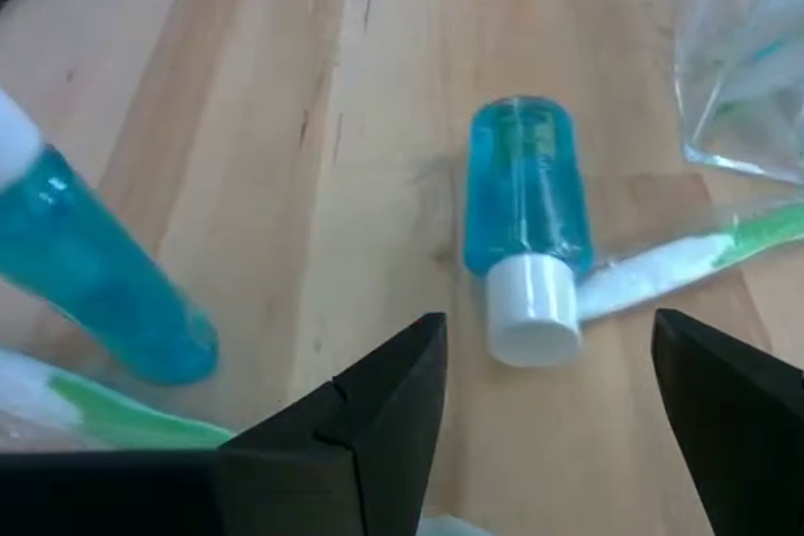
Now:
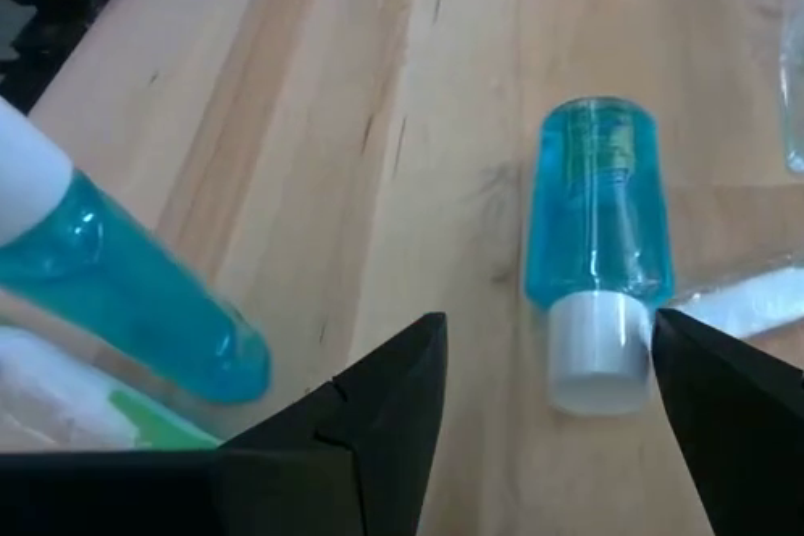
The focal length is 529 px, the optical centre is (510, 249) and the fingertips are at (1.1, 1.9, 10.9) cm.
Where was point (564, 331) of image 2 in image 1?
[500, 290]
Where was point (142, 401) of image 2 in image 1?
[85, 384]
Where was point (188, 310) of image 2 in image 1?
[145, 284]
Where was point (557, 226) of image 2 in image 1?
[490, 204]
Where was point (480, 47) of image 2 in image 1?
[409, 52]
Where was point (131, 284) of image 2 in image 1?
[96, 254]
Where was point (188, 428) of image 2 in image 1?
[140, 409]
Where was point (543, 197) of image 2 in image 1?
[476, 181]
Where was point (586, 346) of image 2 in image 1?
[520, 299]
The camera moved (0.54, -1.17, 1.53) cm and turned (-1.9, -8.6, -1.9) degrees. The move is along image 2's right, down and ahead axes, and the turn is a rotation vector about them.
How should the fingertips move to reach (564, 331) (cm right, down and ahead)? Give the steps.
Same point in image 1: (500, 290)
Lens distortion: small
Without the rotation = (500, 290) rotated by (1.9, 8.6, 1.9) degrees = (579, 274)
Parallax in y = 274 - 331 = -57 px
Pixels from centre = 274 - 249 = 25 px
Depth = (focal length * move down - pixels from centre * move ahead) / parallax = (529 * (-1.17) - 25 * 1.53) / (-57) = (-618.93 - 38.25) / (-57) = -657.18 / (-57) = 11.5 cm
Right of the camera = (x - centre x) * depth / focal length = (564 - 510) * 11.5 / 529 = 1.2 cm
Down from the camera = (y - centre y) * depth / focal length = (331 - 249) * 11.5 / 529 = 1.8 cm
Offset = (right, down, depth) - fingertips = (1.2, 1.8, 11.5) - (1.1, 1.9, 10.9) = (0.1, -0.1, 0.6) cm
Between the fingers? maybe
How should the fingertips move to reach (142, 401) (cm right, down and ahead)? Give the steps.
Same point in image 1: (85, 384)
Lens distortion: small
Without the rotation = (85, 384) rotated by (1.9, 8.6, 1.9) degrees = (201, 342)
Parallax in x = 201 - 142 = 59 px
Pixels from centre = 201 - 510 = -309 px
Depth = (focal length * move right - pixels from centre * move ahead) / parallax = (529 * 0.54 - (-309) * 1.53) / 59 = (285.66 - (-472.77)) / 59 = 758.43 / 59 = 12.9 cm
Right of the camera = (x - centre x) * depth / focal length = (142 - 510) * 12.9 / 529 = -9.0 cm
Down from the camera = (y - centre y) * depth / focal length = (401 - 249) * 12.9 / 529 = 3.7 cm
Offset = (right, down, depth) - fingertips = (-9.0, 3.7, 12.9) - (1.1, 1.9, 10.9) = (-10.1, 1.8, 2.0) cm
Between the fingers? no
